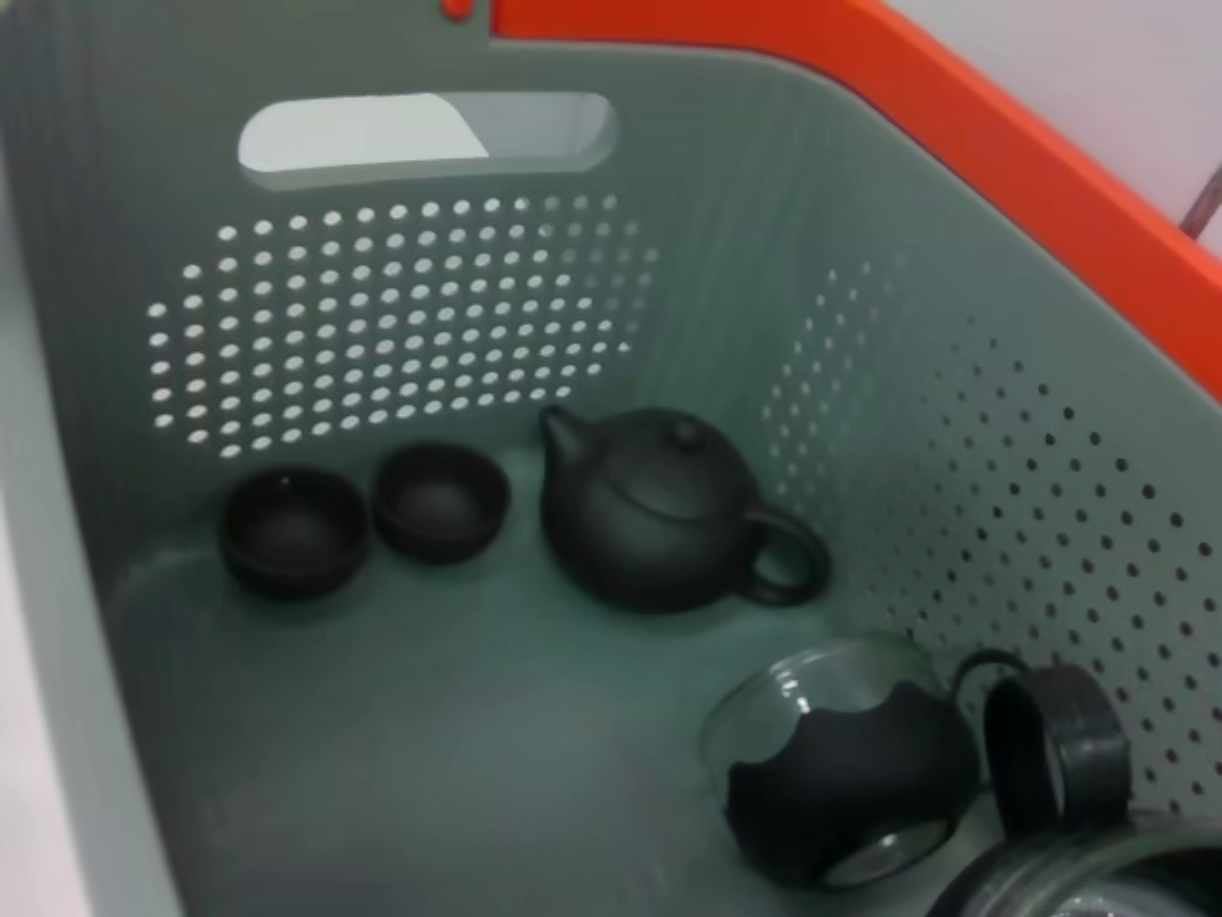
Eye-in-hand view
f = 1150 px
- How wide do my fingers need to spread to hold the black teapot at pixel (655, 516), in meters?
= 0.083
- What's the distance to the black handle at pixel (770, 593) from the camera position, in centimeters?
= 42.2
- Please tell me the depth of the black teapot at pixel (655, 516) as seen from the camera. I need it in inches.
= 15.3
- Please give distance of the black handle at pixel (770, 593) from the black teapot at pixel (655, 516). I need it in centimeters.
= 6.2
